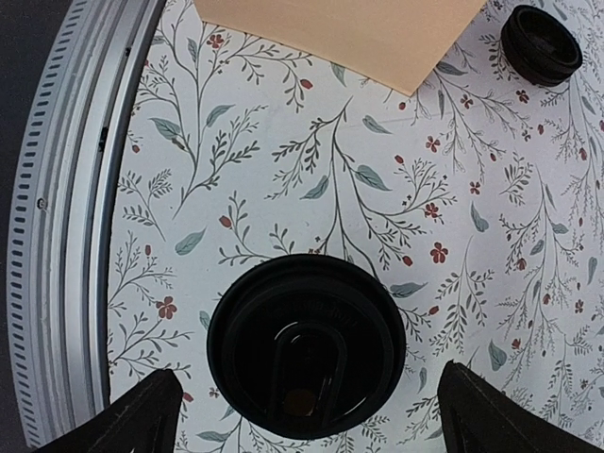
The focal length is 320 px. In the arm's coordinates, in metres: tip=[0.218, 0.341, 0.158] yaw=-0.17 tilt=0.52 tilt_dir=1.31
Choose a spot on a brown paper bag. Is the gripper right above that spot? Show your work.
Brown paper bag: at (391, 41)
Going straight down, the gripper lands at: (304, 359)
Gap right in the picture ≈ 0.069 m
Gap up in the picture ≈ 0.187 m
Picture right, in the arm's axes = (cos(yaw), sin(yaw)) = (cos(-0.17), sin(-0.17)) = (0.986, -0.169)
Picture up, in the arm's axes = (-sin(yaw), cos(yaw)) = (0.169, 0.986)
Move = gap right × picture right + gap up × picture up = 0.069 × (0.986, -0.169) + 0.187 × (0.169, 0.986) = (0.100, 0.173) m
Goal = tip + move = (0.218, 0.341) + (0.100, 0.173) = (0.318, 0.514) m
Distance to move = √(0.100² + 0.173²) = 0.200 m
Lined up (within 0.02 m)? 0.200 ≥ 0.02, so no
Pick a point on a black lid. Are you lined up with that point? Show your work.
Black lid: at (307, 346)
Going straight down, the gripper lands at: (304, 359)
Gap right in the picture ≈ 0.001 m
Gap up in the picture ≈ 0.005 m
Picture right, in the arm's axes = (cos(yaw), sin(yaw)) = (cos(-0.17), sin(-0.17)) = (0.986, -0.169)
Picture up, in the arm's axes = (-sin(yaw), cos(yaw)) = (0.169, 0.986)
Move = gap right × picture right + gap up × picture up = 0.001 × (0.986, -0.169) + 0.005 × (0.169, 0.986) = (0.002, 0.005) m
Goal = tip + move = (0.218, 0.341) + (0.002, 0.005) = (0.220, 0.346) m
Distance to move = √(0.002² + 0.005²) = 0.005 m
Lined up (within 0.02 m)? 0.005 < 0.02, so yes
